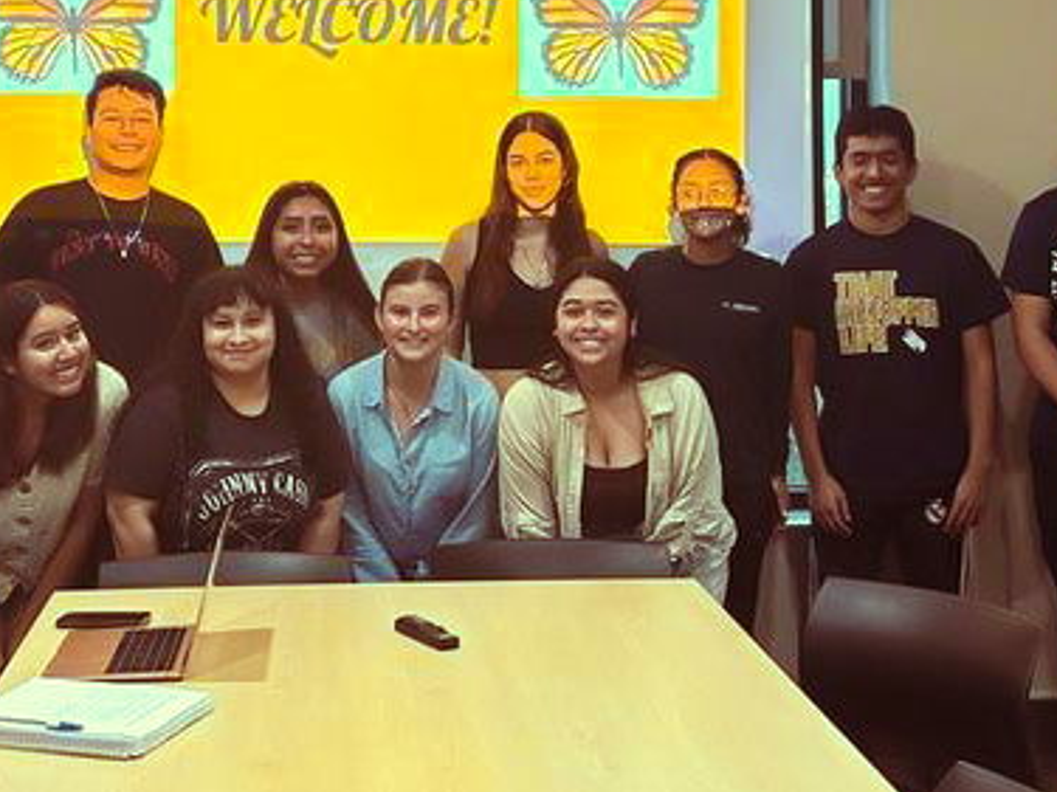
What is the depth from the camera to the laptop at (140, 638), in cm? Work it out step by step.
Edge pixels: (46, 669), (221, 563)
Real size parallel to the image plane: about 32.5 cm
Size in pixels = sqrt((221 - 46)^2 + (669 - 563)^2) = 205 px
Focal length: about 1610 px
Depth = focal length * real size / size in pixels = 1610 * 32.5 / 205 = 255.2 cm
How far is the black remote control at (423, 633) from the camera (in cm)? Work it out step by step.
Edge pixels: (396, 618), (460, 647)
Real size parallel to the image plane: about 11.8 cm
Size in pixels = sqrt((460 - 396)^2 + (647 - 618)^2) = 70 px
Depth = focal length * real size / size in pixels = 1610 * 11.8 / 70 = 271.4 cm
